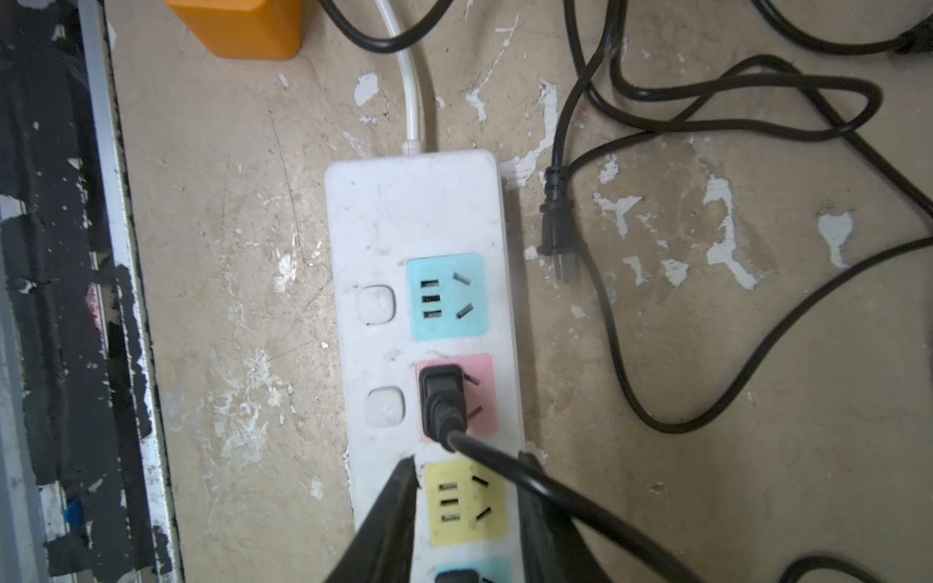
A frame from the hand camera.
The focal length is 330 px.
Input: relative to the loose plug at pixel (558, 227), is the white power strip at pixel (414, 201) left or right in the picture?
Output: Left.
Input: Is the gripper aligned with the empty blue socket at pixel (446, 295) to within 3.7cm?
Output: Yes.
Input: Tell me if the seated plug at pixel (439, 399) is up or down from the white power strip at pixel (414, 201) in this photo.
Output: Down.
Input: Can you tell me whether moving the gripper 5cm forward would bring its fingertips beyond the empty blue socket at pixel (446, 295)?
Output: No.
